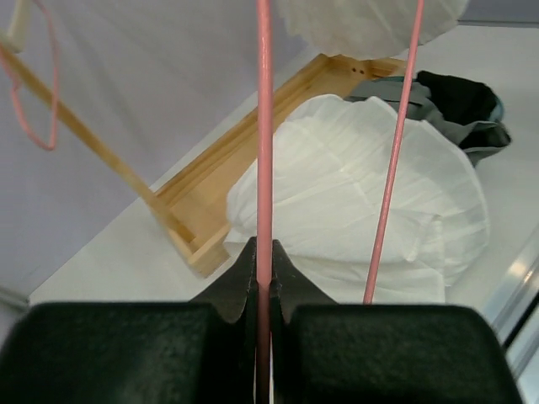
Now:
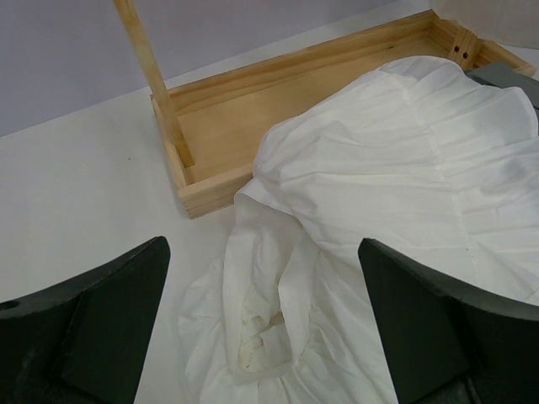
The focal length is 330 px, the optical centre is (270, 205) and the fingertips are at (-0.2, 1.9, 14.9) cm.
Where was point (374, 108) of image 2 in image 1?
[288, 149]
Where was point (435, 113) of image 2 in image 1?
[328, 134]
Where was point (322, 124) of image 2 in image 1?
[257, 174]
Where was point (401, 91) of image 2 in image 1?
[301, 130]
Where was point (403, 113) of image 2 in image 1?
[308, 144]
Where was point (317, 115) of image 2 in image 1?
[253, 170]
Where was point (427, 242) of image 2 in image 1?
[346, 221]
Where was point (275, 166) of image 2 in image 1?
[237, 214]
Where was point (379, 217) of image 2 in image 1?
[309, 218]
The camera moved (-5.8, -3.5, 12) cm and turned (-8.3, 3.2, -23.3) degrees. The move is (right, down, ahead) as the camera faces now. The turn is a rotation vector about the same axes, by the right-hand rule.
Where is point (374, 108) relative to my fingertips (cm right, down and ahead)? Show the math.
Same point in image 1: (288, 149)
Lens distortion: small
With the camera's turn undone = (288, 149) rotated by (8.3, -3.2, 23.3) degrees = (301, 108)
Parallax in x = 301 − 374 = -73 px
Pixels from centre = 301 − 270 = 31 px
Depth = (focal length × move right − pixels from centre × move ahead) ÷ parallax = (330 × (-5.8) − 31 × 12) ÷ (-73) = (-1914 − 372) ÷ (-73) = -2286 ÷ (-73) = 31.3 cm
Right of the camera = (x − centre x) × depth ÷ focal length = (374 − 270) × 31.3 ÷ 330 = 9.9 cm
Down from the camera = (y − centre y) × depth ÷ focal length = (108 − 205) × 31.3 ÷ 330 = -9.2 cm
From the fingertips = (right, down, depth) − fingertips = (9.9, -9.2, 31.3) − (-0.2, 1.9, 14.9) = (10.1, -11.1, 16.4) cm
Between the fingers? no
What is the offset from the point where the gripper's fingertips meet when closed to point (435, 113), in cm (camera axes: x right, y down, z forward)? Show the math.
Same point in image 1: (328, 134)
Lens distortion: small
With the camera's turn undone = (328, 134) rotated by (8.3, -3.2, 23.3) degrees = (345, 111)
Parallax in x = 345 − 435 = -90 px
Pixels from centre = 345 − 270 = 75 px
Depth = (focal length × move right − pixels from centre × move ahead) ÷ parallax = (330 × (-5.8) − 75 × 12) ÷ (-90) = (-1914 − 900) ÷ (-90) = -2814 ÷ (-90) = 31.3 cm
Right of the camera ≈ 15.9 cm
Down from the camera ≈ -8.8 cm
From the fingertips = (right, down, depth) − fingertips = (15.9, -8.8, 31.3) − (-0.2, 1.9, 14.9) = (16.1, -10.7, 16.4) cm
Between the fingers? no
